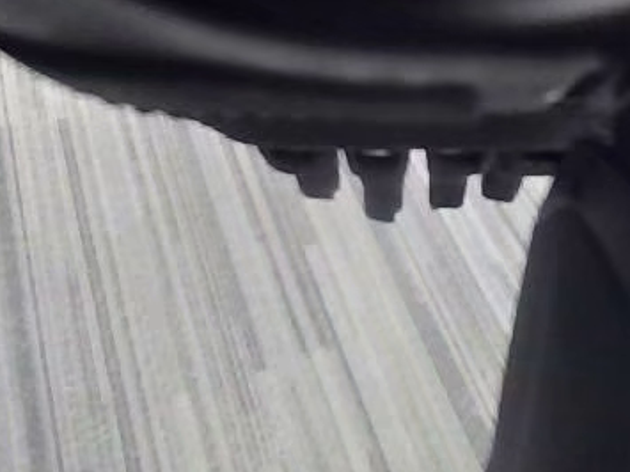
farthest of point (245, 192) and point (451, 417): point (245, 192)
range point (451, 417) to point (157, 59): 59.8 centimeters
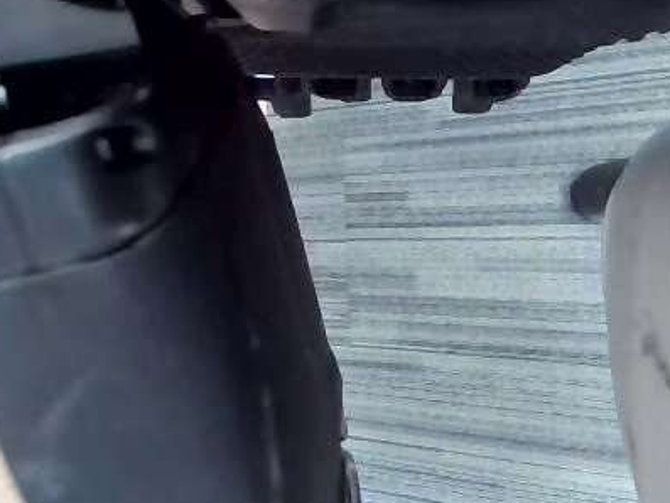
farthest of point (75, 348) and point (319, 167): point (319, 167)
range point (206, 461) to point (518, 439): 61.5 centimeters
